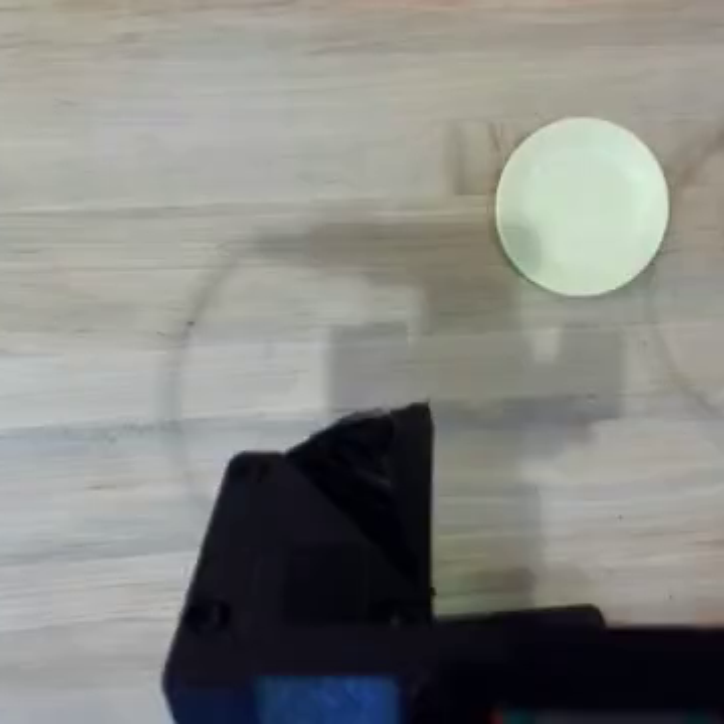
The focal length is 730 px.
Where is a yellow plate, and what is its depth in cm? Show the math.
Location: (584, 198)
Edges: (583, 119), (583, 294)
Size in pixels = 294 - 119 = 175 px
Physical size ~ 11.3 cm
Depth = focal length * physical size / size in pixels = 730 * 11.3 / 175 = 47.1 cm
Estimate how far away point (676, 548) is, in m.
0.518
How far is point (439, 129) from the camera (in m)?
0.476
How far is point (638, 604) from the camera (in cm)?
52.1
